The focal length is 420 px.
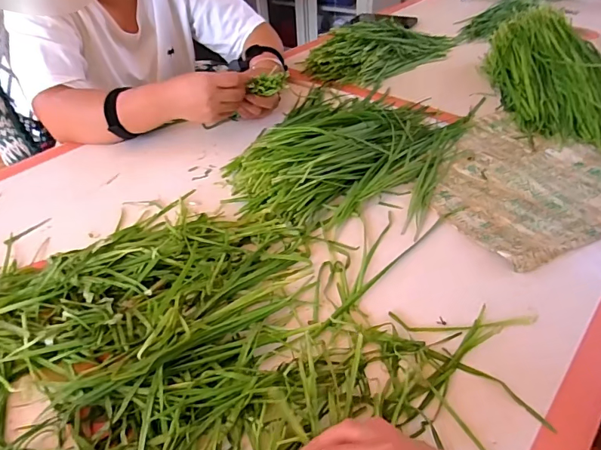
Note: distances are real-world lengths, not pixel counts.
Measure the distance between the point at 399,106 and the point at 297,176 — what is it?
12.42 inches

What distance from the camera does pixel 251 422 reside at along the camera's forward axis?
0.338m

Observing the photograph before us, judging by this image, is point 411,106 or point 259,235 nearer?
point 259,235

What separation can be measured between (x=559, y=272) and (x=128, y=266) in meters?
0.454

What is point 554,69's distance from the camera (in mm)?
682

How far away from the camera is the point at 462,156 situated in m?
0.599

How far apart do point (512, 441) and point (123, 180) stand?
563 mm

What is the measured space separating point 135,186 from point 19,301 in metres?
0.228

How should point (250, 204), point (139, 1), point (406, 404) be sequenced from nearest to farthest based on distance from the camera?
point (406, 404)
point (250, 204)
point (139, 1)

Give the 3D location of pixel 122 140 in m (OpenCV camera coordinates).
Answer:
(-0.290, -0.138, 0.687)

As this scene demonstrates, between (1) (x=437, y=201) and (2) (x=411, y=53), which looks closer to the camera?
(1) (x=437, y=201)

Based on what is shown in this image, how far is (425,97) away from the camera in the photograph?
747 mm

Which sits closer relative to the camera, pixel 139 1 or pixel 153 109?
pixel 153 109

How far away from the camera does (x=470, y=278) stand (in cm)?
43.3

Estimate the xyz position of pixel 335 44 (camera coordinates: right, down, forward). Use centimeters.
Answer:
(6.7, -34.6, 80.7)

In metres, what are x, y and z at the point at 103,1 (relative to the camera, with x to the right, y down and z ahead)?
(-0.370, -0.419, 0.789)

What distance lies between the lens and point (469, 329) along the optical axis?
1.308 feet

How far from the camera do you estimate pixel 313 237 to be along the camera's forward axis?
1.649 ft

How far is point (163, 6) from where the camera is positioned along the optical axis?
0.844 m

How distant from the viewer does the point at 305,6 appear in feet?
7.929

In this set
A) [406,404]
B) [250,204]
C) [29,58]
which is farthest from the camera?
[29,58]

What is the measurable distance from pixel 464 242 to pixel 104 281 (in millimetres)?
392

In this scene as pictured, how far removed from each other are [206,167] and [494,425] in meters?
0.481
